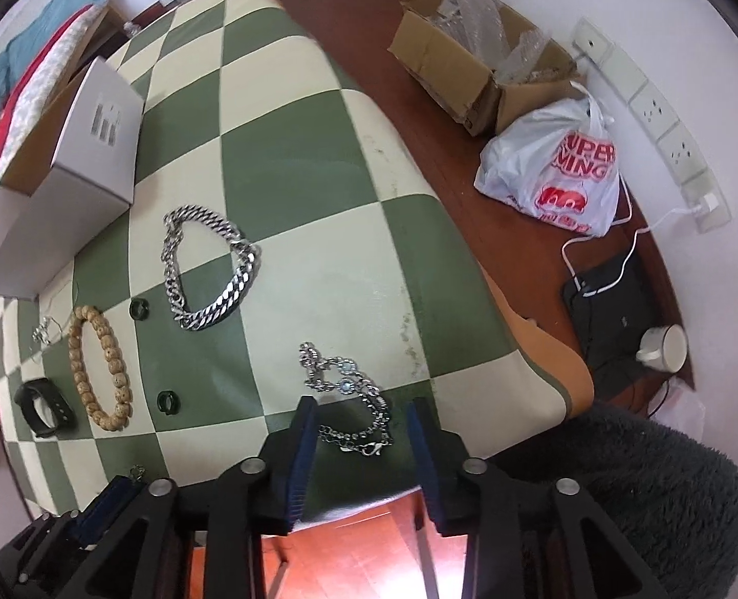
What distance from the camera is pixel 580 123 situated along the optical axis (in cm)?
34.6

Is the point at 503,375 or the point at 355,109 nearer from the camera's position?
the point at 503,375

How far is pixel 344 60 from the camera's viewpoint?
2.169 feet

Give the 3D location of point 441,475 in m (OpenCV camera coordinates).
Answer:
(0.020, 0.047, 0.073)

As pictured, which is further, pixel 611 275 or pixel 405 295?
pixel 611 275

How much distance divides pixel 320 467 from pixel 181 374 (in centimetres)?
8.2

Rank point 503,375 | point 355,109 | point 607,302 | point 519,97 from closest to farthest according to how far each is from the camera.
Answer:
1. point 503,375
2. point 355,109
3. point 519,97
4. point 607,302

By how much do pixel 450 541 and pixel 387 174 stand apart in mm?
654

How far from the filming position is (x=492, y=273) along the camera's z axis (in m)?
0.54

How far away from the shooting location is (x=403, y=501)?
50.1cm

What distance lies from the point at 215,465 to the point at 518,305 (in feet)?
1.75

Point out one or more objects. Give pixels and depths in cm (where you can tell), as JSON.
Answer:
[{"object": "gem-set silver link bracelet", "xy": [348, 392]}, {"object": "plastic bag", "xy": [554, 175], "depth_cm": 41.6}]

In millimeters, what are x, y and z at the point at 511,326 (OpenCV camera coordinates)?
(80, 14, 166)

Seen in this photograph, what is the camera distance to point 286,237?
0.446 feet

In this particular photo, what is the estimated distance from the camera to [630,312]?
1.560 ft

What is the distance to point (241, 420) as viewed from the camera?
0.13 meters

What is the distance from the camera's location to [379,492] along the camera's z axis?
11.7cm

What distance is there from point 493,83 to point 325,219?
0.48 metres
